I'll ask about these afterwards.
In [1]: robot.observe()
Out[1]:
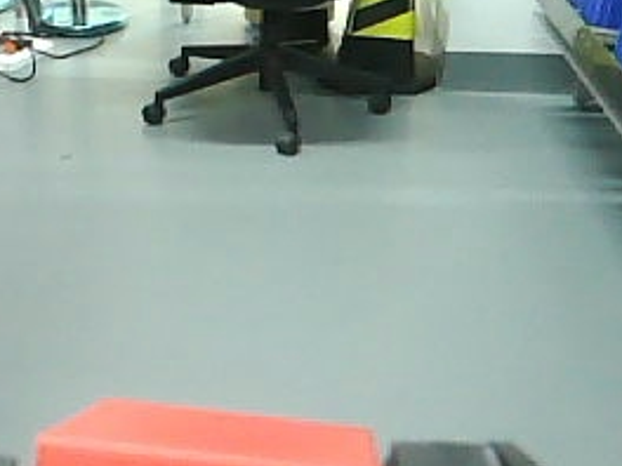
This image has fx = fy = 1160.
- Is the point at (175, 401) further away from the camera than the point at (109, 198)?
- no
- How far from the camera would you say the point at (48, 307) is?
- 211 centimetres
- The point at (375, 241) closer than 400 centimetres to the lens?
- yes
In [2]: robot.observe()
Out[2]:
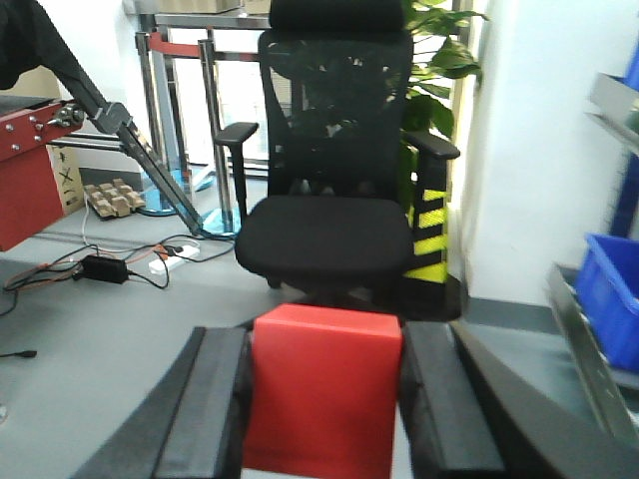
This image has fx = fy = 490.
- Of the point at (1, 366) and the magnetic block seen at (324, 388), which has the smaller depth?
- the magnetic block seen at (324, 388)
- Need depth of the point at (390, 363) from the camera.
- 10 centimetres
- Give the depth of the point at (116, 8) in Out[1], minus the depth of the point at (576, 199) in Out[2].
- 225 centimetres
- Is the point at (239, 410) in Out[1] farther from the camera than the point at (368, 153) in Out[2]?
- yes
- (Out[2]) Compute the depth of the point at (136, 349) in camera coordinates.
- 161 centimetres
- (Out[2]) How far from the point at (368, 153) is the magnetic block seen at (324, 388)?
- 152 centimetres
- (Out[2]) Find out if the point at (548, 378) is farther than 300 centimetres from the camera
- no
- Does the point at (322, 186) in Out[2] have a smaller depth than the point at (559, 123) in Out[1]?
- yes
